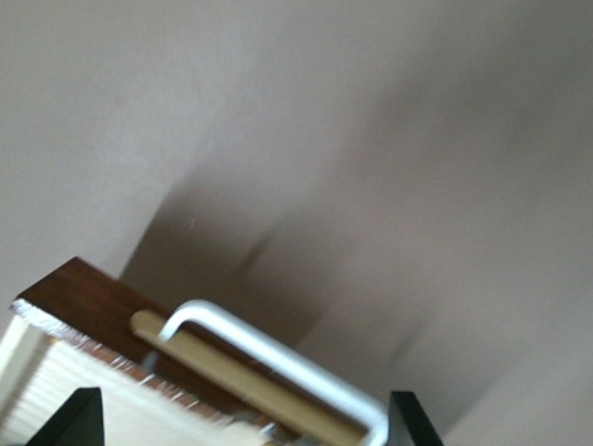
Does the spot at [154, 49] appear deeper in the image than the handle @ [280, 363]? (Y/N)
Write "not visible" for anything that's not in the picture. Y.
